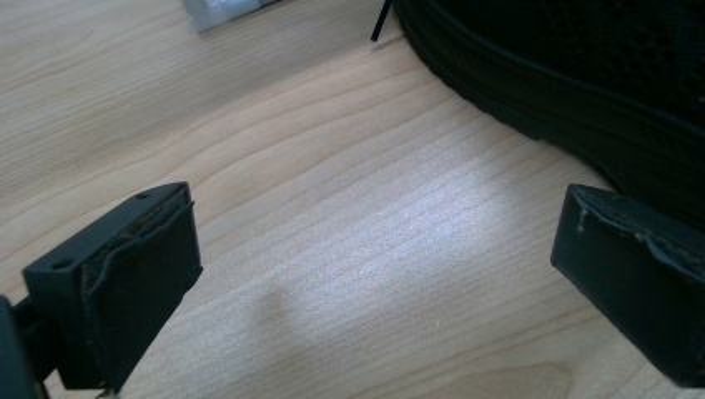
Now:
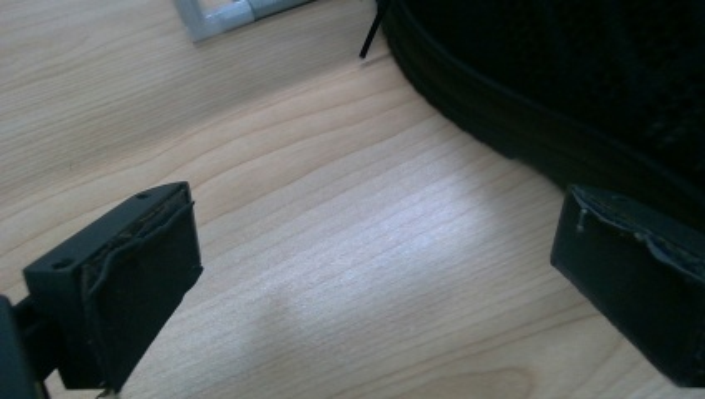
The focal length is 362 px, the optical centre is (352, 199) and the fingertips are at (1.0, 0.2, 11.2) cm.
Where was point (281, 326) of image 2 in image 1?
[298, 322]
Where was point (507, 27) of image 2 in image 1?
out of view
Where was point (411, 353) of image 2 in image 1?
[438, 348]
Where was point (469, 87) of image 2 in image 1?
[491, 63]
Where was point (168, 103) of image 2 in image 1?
[175, 95]
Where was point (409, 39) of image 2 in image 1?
[424, 17]
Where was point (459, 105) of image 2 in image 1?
[480, 84]
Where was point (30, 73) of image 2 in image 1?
[35, 71]
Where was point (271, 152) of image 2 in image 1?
[282, 140]
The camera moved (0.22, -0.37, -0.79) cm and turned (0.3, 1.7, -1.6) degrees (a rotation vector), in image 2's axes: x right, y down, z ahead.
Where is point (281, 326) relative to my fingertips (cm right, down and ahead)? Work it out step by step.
Match in image 1: (298, 322)
Lens distortion: small
Without the rotation = (298, 322) rotated by (-0.3, -1.7, 1.6) degrees = (283, 323)
Disparity in y = 323 - 326 = -3 px, too small to triangulate
Estimated depth ≈ 12.5 cm
Right of the camera = (x - centre x) * depth / focal length = (281 - 352) * 12.5 / 362 = -2.5 cm
Down from the camera = (y - centre y) * depth / focal length = (326 - 199) * 12.5 / 362 = 4.4 cm
From the fingertips = (right, down, depth) - fingertips = (-2.5, 4.4, 12.5) - (1.0, 0.2, 11.2) = (-3.5, 4.2, 1.3) cm
Between the fingers? no
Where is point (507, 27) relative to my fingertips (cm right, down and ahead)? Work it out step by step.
Match in image 1: out of view, so can't triangulate
Estimated depth ≈ 12.1 cm
Right of the camera = (x - centre x) * depth / focal length = (507 - 352) * 12.1 / 362 = 5.2 cm
Down from the camera = (y - centre y) * depth / focal length = (27 - 199) * 12.1 / 362 = -5.7 cm
From the fingertips = (right, down, depth) - fingertips = (5.2, -5.7, 12.1) - (1.0, 0.2, 11.2) = (4.2, -5.9, 0.9) cm
Between the fingers? no
